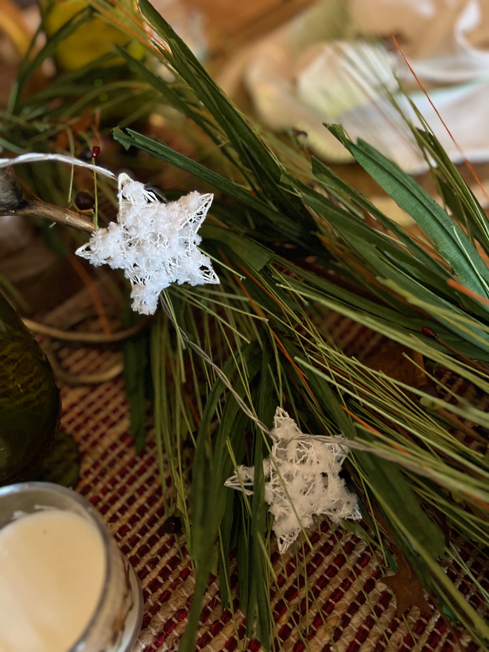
- Can you tell whether the white moss star ornament @ (300, 480) is broader than 20 millimeters?
- yes
- What would you say the width of the white lace star ornament @ (153, 242) is? Report lengths in mm.
- 46 millimeters
- Range to the white lace star ornament @ (153, 242)? Report lengths in mm.
- 251 millimeters
- What's the distance from my viewpoint to the brown branch stem @ (53, 214)? Report lengths in mm.
- 257 millimeters
